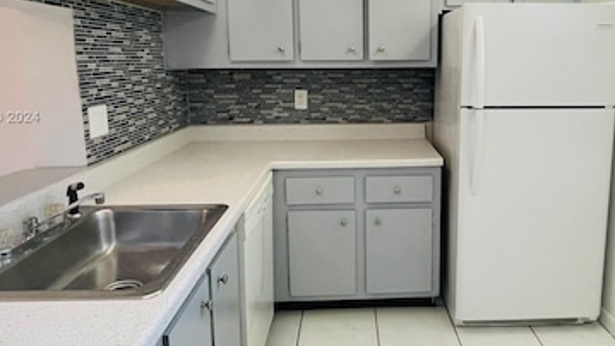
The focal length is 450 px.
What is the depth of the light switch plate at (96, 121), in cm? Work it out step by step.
Opposite edges: (96, 104), (99, 138)
Actual span ≈ 14.1 cm
Apparent span = √((99 − 96)² + (138 − 104)²) = 34 px
Distance from the camera = focal length × actual span ÷ apparent span = 450 × 14.1 ÷ 34 = 186.6 cm
